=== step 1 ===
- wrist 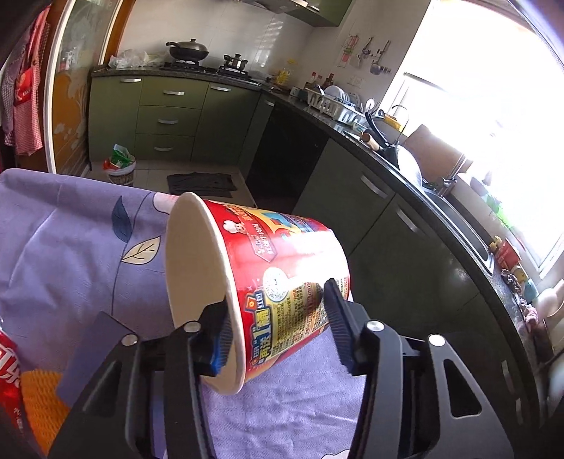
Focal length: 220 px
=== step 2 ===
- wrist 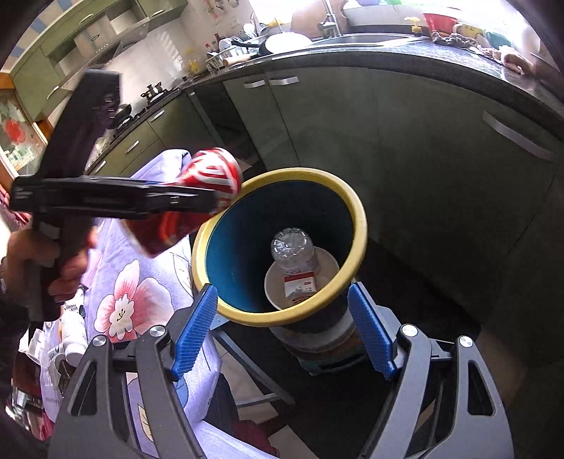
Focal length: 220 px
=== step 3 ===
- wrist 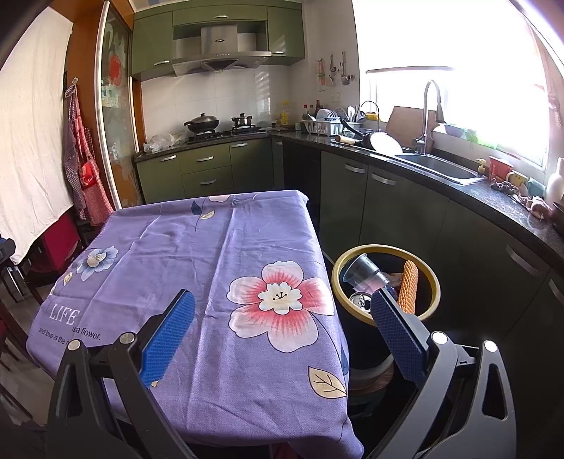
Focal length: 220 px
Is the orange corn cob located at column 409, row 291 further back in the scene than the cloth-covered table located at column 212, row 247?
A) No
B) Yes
A)
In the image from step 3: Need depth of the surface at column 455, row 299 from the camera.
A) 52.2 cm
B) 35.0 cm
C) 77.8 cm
A)
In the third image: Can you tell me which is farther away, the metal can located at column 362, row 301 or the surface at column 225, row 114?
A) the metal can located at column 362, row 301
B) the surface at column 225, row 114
B)
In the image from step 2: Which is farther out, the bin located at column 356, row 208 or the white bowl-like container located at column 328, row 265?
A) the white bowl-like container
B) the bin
A)
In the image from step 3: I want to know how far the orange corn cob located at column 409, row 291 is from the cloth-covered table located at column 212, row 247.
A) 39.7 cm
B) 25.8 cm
A)
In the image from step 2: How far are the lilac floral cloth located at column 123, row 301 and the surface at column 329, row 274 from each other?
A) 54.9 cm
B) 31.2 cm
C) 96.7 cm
B)
